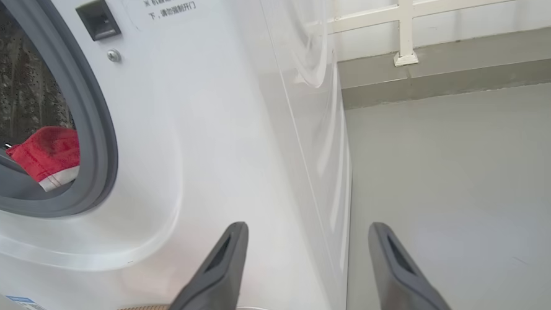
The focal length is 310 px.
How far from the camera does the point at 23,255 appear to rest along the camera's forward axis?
41.5 cm

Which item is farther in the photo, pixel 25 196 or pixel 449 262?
pixel 449 262

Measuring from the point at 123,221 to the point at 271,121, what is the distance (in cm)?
23.6

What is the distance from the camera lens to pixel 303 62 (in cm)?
32.6

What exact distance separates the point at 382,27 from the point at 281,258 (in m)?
1.047

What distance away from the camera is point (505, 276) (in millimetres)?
441

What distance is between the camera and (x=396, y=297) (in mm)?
72

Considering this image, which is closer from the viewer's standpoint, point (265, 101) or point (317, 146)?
point (265, 101)

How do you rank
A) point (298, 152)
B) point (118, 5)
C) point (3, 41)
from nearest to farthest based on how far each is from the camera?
point (118, 5), point (298, 152), point (3, 41)

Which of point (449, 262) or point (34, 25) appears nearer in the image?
point (34, 25)

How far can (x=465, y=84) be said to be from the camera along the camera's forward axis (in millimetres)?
944

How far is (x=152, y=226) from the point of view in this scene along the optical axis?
13.27 inches

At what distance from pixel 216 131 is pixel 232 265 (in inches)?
6.03

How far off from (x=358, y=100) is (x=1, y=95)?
898mm

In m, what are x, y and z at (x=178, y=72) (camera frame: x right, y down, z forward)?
(-0.061, -0.050, 0.206)

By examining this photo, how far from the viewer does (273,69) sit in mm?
231

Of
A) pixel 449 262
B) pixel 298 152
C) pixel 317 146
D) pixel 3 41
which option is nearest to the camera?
pixel 298 152

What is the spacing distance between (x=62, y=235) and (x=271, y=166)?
1.068ft

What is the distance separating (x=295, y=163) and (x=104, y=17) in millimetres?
164

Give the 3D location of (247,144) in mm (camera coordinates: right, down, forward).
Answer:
(-20, -7, 226)

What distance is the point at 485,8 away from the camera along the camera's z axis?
3.489 ft

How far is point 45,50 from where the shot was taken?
239 millimetres

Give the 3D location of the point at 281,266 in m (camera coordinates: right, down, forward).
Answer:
(0.005, 0.117, 0.308)
